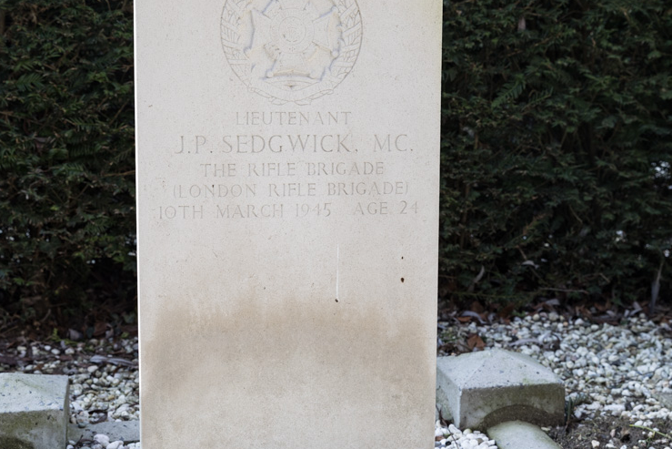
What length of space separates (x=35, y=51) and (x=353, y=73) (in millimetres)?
2405

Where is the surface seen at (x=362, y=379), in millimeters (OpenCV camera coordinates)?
(89, 526, 2738)

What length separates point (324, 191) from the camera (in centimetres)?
261

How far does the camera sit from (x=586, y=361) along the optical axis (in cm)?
444

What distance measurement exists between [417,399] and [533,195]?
2.42 metres

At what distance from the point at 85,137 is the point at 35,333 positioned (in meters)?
1.20

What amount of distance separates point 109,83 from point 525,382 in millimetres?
2645

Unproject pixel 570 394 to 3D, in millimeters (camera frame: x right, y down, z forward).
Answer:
(1149, 832, 3972)

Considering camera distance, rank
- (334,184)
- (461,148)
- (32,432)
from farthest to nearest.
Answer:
(461,148) → (32,432) → (334,184)

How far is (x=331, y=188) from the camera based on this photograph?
261 centimetres

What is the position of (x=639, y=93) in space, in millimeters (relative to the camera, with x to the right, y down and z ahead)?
(1870, -808, 4940)

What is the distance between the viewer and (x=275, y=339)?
2.67 metres

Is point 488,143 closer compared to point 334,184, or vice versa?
point 334,184

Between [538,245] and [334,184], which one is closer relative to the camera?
[334,184]

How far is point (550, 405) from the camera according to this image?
352 centimetres

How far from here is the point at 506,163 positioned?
487 cm

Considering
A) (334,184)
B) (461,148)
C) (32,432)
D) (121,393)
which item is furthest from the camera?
(461,148)

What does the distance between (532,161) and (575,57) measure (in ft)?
2.30

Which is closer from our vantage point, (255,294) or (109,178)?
(255,294)

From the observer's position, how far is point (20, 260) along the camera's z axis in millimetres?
4469

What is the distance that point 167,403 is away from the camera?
8.65 feet

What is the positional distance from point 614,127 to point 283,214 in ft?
10.1

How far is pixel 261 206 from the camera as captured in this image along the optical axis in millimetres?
2575
